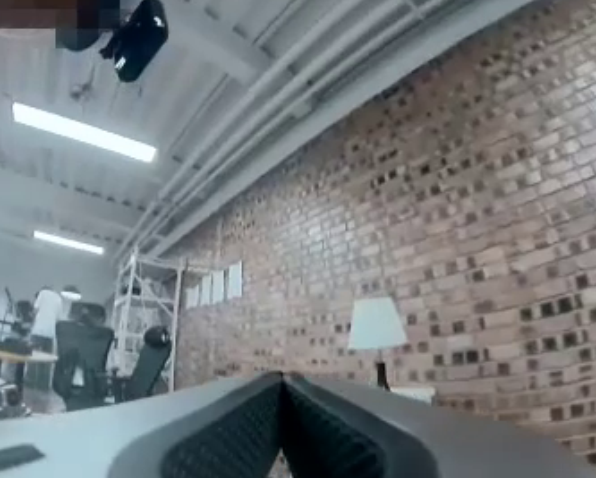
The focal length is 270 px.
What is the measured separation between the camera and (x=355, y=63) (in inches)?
64.40

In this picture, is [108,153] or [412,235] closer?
[412,235]

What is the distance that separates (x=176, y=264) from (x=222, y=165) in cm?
169.6

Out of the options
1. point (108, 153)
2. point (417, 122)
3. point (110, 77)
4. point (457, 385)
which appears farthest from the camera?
point (108, 153)

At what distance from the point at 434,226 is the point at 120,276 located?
12.608 ft

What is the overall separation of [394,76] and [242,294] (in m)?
1.83

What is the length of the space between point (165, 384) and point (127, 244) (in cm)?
255.8

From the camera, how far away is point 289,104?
1.86 metres

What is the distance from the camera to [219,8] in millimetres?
1367

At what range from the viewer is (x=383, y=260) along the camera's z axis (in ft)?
4.13

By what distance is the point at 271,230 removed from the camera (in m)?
1.97

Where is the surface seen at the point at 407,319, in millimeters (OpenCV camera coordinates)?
(474, 349, 1106)

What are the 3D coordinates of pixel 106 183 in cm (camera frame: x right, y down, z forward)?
(-256.2, -74.2, 307.7)

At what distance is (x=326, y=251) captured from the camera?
60.31 inches

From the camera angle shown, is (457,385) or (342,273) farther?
(342,273)

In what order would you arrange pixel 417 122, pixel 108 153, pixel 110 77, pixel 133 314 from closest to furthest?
pixel 417 122
pixel 110 77
pixel 108 153
pixel 133 314

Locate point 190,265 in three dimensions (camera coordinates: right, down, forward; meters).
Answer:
(-1.233, 0.314, 2.945)

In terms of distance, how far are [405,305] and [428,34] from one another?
4.981ft

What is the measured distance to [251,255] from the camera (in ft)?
6.79

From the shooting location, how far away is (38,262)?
4218 mm

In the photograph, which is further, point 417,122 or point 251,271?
point 251,271

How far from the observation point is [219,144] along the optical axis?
2.50m

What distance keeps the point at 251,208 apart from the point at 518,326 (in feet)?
6.40
